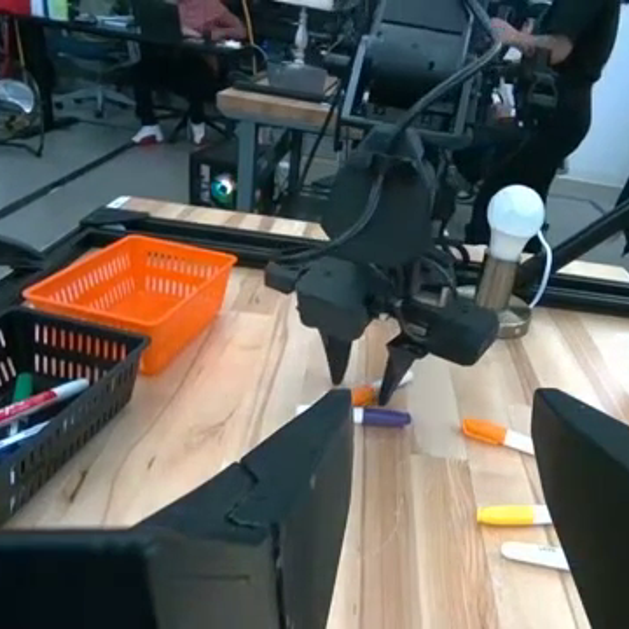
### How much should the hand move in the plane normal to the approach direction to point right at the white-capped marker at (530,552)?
The gripper should go 2.9 in to the right and 7.9 in down.

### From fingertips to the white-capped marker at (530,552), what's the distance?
Estimated at 11.2 in.

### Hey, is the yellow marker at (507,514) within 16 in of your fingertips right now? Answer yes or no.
Yes

